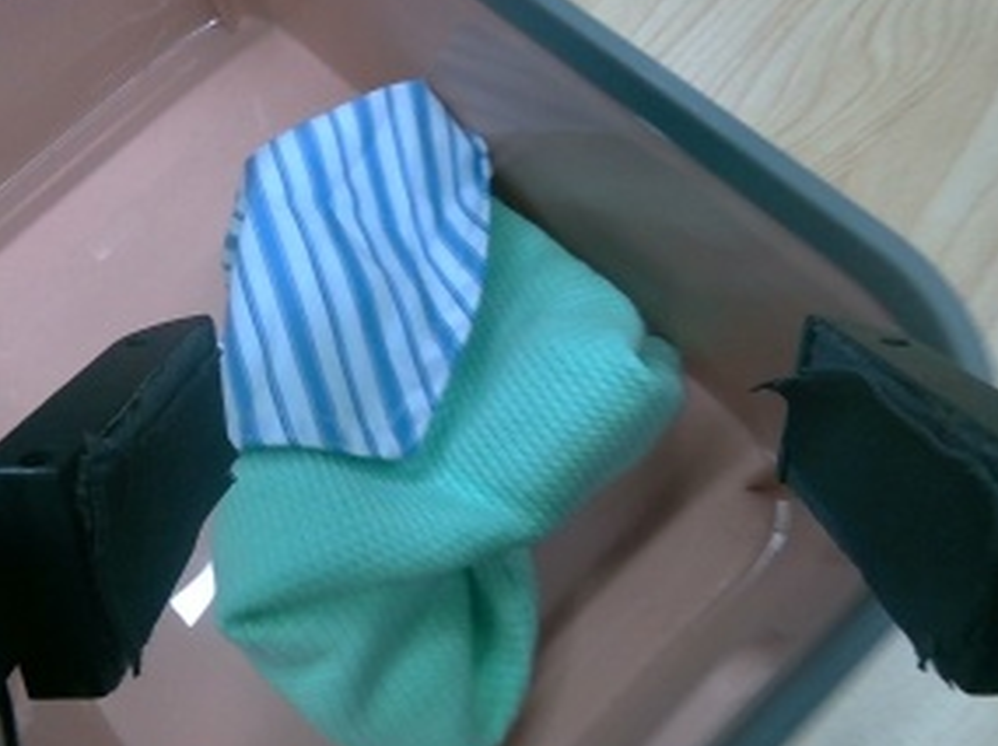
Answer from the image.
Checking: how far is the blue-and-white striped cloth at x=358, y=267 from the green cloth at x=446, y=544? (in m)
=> approx 0.062 m
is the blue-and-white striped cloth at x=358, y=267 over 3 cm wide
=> yes
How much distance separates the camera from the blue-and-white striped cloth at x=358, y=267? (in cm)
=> Close to 16.7 cm.
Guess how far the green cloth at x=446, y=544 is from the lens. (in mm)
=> Looks like 152 mm.
